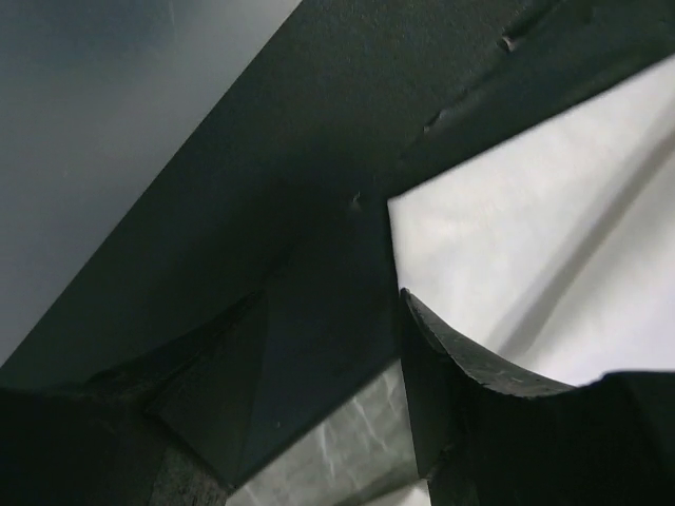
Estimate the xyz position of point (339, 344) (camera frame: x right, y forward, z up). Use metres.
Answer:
(-0.003, 0.170, -0.038)

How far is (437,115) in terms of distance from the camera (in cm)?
13.8

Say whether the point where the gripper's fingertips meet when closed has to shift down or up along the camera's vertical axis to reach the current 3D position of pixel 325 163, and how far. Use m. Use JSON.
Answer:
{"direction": "up", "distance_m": 0.048}

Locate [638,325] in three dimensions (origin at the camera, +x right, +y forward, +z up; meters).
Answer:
(0.115, 0.161, -0.029)

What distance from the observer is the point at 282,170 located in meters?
0.14

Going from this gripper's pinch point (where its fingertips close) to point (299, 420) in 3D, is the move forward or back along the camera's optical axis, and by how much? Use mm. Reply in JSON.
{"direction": "forward", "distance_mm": 36}

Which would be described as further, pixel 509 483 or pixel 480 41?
pixel 480 41

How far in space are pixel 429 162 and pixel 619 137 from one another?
0.07m

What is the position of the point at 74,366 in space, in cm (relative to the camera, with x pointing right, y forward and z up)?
(-11.4, 17.2, -4.9)

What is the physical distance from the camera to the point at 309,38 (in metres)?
0.13

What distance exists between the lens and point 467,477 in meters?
0.07

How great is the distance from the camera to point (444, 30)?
0.422 feet

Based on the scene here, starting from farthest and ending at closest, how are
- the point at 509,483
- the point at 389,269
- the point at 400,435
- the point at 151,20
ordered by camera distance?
1. the point at 400,435
2. the point at 389,269
3. the point at 151,20
4. the point at 509,483

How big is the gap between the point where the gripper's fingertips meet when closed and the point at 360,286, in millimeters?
17

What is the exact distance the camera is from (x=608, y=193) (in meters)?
0.15

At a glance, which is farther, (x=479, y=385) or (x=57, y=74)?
(x=57, y=74)

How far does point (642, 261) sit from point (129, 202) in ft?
0.63

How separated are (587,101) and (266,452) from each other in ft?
0.64

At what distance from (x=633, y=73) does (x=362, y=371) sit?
0.480 ft

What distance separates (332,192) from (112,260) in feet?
0.29

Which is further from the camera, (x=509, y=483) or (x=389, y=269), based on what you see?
(x=389, y=269)

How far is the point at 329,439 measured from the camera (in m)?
0.19

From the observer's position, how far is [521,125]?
0.457ft

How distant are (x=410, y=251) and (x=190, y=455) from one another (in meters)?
0.10

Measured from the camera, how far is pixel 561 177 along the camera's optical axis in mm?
144

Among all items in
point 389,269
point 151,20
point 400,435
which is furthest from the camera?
point 400,435

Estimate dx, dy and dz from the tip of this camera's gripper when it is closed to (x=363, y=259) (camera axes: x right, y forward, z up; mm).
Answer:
(12, 7, 15)
